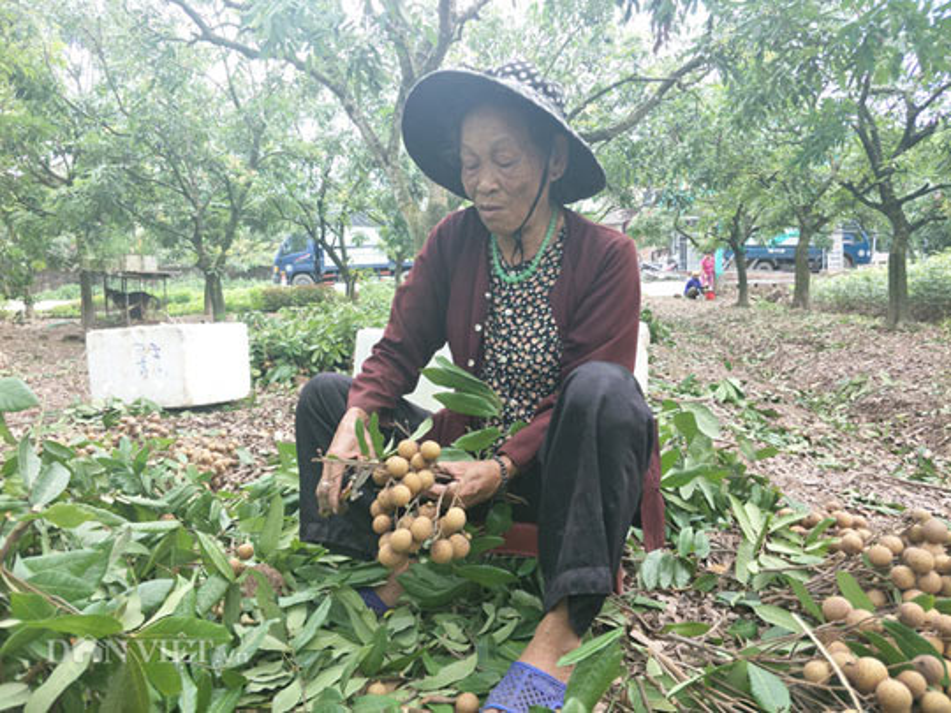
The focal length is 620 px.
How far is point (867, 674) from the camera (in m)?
0.958
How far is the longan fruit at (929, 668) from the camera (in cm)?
95.0
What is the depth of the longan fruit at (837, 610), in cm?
112.9
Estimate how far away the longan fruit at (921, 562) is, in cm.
115.0
